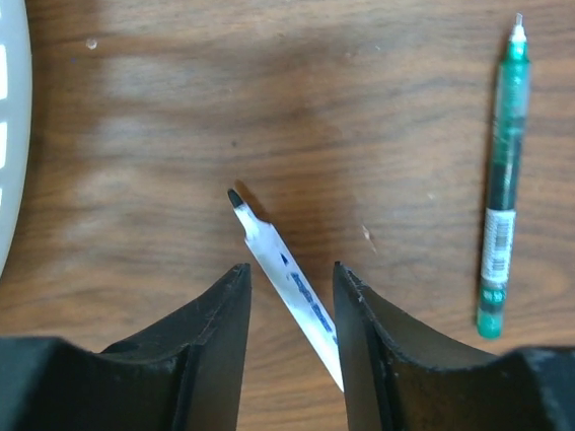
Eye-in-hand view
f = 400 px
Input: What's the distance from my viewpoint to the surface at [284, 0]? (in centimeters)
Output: Close to 13.0cm.
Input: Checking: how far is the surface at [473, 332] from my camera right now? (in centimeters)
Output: Estimated at 17.5cm.
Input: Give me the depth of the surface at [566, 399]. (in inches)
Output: I'd estimate 1.2in.
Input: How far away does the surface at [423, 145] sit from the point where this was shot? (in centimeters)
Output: Depth: 14.6cm.
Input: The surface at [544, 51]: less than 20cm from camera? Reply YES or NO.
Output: YES
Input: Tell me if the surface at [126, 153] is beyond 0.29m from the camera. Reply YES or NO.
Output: NO
